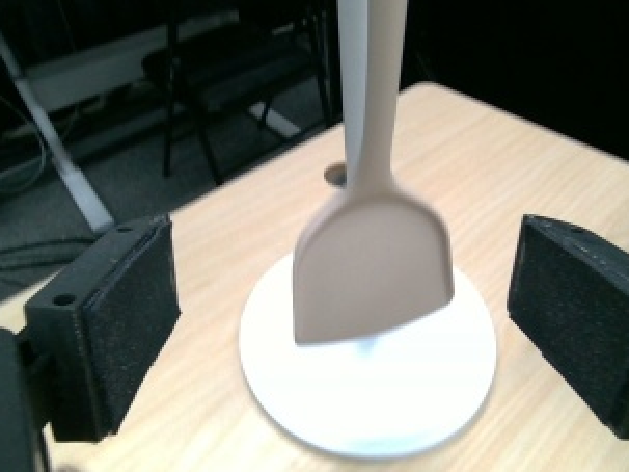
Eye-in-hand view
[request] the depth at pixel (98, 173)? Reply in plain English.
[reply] 1.659 m.
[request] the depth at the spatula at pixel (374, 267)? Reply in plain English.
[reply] 0.241 m.
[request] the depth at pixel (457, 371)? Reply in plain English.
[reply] 0.343 m.
